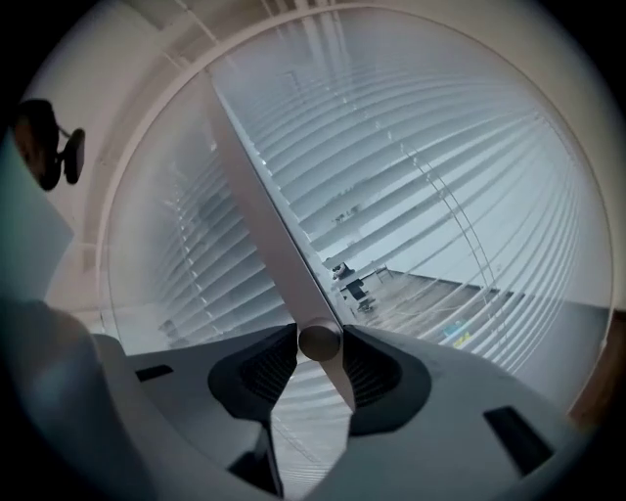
1. Camera-to-spot at 317,341 range (cm)?
9.7 cm
2. How far is the spot at 317,341 located from the spot at 325,333 (cm)?
0.9 cm
3. distance from camera to the spot at 325,333 (cm)?
9.7 cm
